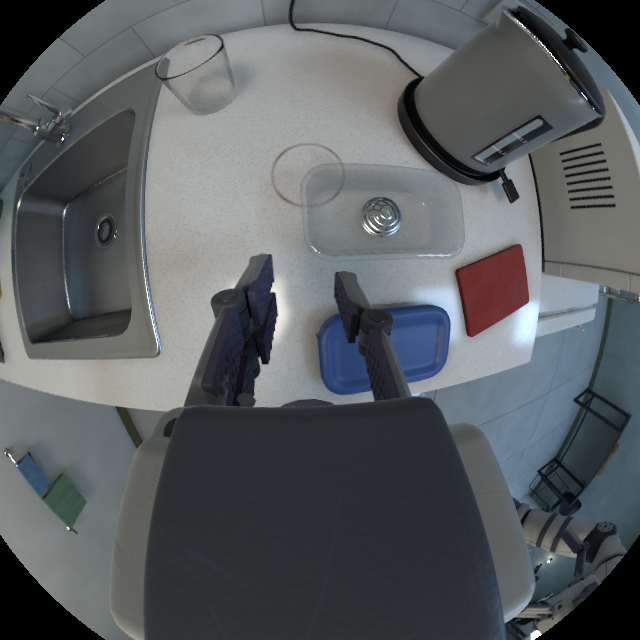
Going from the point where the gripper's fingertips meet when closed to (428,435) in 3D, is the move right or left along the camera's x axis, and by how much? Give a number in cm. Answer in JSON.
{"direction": "right", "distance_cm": 1.9}

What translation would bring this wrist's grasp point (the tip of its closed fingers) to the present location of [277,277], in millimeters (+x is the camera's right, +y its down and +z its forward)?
(-38, -35, 119)

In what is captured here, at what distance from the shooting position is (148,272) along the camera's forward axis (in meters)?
0.235

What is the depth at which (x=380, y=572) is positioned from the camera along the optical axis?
9mm

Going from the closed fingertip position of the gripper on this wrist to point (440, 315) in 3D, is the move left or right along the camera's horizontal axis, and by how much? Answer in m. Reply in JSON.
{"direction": "right", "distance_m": 0.155}

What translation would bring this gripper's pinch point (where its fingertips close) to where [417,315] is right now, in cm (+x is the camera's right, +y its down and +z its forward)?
(12.1, 0.7, 12.0)

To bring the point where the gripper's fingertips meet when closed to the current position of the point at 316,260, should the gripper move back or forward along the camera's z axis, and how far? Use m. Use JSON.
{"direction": "forward", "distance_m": 0.117}

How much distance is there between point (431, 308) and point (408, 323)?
3.4 centimetres

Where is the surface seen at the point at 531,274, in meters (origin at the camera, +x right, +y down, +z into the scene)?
(0.358, -0.077, 0.272)

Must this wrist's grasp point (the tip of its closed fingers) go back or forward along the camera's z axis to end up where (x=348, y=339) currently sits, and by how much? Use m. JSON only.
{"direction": "back", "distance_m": 0.019}

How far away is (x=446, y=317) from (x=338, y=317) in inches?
5.44

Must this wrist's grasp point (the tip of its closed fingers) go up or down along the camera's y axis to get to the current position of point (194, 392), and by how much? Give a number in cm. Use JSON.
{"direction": "down", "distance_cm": 3.2}

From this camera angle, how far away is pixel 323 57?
174mm

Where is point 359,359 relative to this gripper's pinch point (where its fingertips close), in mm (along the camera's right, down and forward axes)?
(53, 57, 127)

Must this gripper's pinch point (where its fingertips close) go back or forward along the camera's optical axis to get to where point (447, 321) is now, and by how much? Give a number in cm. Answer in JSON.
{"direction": "forward", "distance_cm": 12.8}

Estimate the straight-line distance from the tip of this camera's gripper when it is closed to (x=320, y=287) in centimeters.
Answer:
12.7

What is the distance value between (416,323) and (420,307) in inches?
0.78

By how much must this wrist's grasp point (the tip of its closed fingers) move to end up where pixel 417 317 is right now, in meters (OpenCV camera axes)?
(0.121, 0.009, 0.120)

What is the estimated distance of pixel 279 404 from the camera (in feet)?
0.949

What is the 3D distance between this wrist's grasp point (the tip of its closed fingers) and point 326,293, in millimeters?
129
